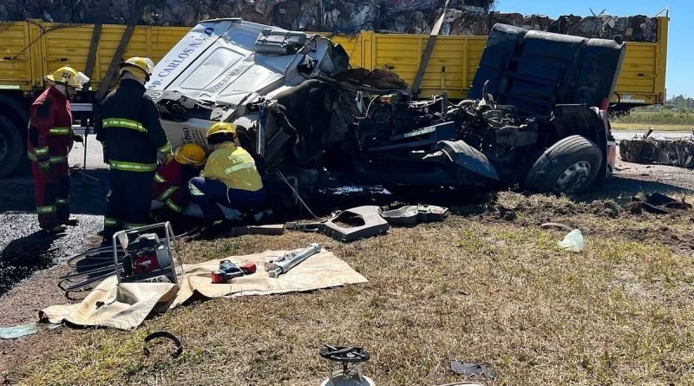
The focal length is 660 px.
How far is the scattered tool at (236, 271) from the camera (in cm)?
454.3
